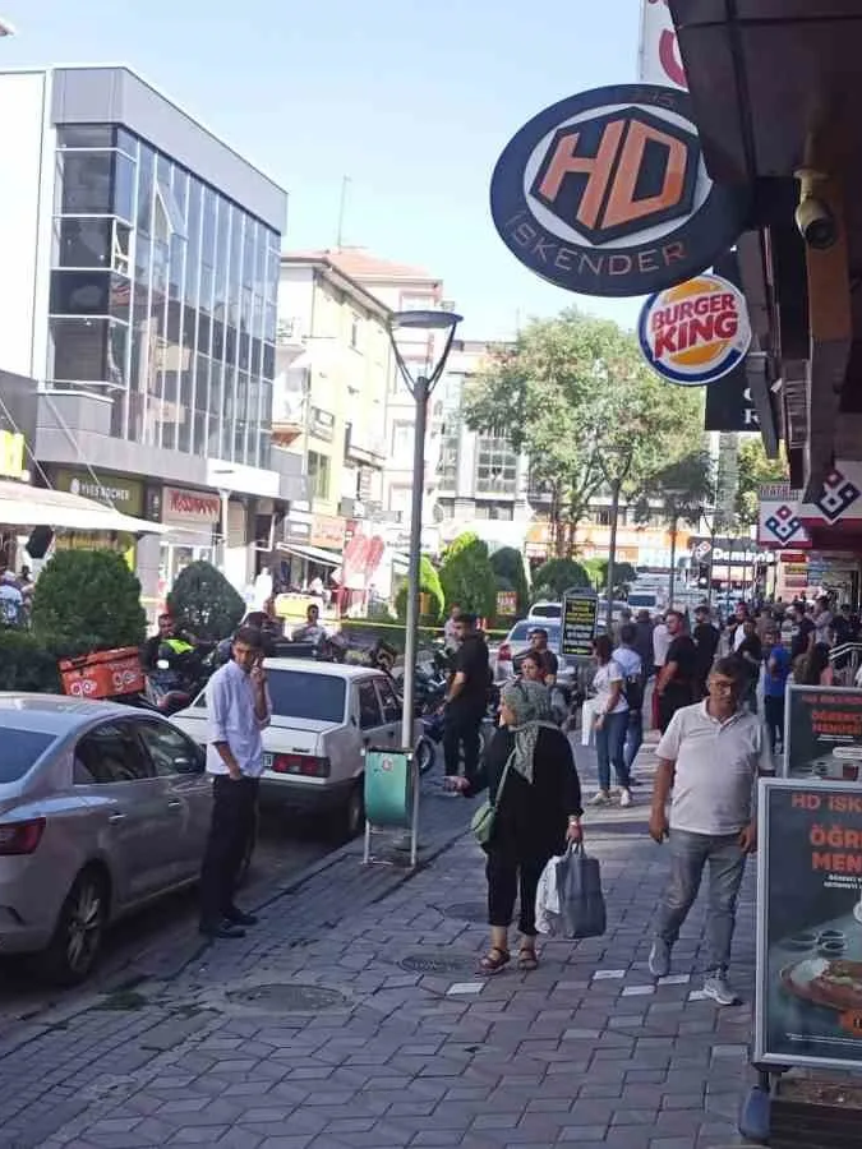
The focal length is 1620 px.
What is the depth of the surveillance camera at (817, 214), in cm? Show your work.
Opposite edges: (801, 169), (827, 249)
Real span ≈ 22.8 cm
Span in pixels = √((827 - 801)² + (249 - 169)²) = 84 px
Distance from the camera = focal length · real span / span in pixels = 1620 · 22.8 / 84 = 439.7 cm
